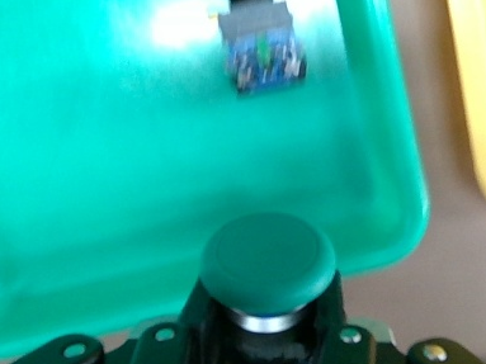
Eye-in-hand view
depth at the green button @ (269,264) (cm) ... 14
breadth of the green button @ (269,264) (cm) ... 4
